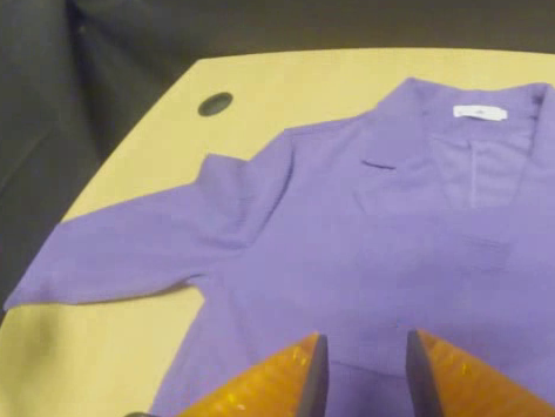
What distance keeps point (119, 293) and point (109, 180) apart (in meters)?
0.22

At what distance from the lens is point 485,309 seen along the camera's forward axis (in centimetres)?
21.7

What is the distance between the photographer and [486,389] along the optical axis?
89 mm

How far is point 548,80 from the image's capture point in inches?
13.86

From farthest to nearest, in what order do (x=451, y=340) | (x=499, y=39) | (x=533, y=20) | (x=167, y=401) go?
(x=499, y=39) > (x=533, y=20) > (x=167, y=401) > (x=451, y=340)

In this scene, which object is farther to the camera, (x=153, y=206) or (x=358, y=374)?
(x=153, y=206)

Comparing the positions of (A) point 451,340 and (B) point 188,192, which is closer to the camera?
(A) point 451,340

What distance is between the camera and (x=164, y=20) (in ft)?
2.09

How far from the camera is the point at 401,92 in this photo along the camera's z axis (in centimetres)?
37.2

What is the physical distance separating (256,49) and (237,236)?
0.44 m

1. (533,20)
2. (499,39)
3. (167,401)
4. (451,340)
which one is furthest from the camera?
(499,39)

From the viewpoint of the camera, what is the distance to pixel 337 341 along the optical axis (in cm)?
24.6

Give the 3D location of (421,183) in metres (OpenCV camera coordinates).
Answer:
(0.127, -0.024, 0.314)

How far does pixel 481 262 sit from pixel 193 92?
21.12 inches

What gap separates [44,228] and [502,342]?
1122 millimetres

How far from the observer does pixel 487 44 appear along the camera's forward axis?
1.376 feet

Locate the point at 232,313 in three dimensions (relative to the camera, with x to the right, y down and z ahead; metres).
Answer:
(-0.039, 0.095, 0.292)

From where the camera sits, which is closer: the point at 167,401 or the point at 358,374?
the point at 358,374

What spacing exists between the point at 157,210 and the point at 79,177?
80.9 cm

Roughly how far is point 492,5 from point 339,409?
1.731 feet

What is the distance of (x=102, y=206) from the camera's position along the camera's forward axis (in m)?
0.47

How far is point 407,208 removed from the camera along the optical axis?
303 mm

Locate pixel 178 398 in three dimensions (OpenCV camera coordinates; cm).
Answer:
(-8.4, 16.5, 25.1)
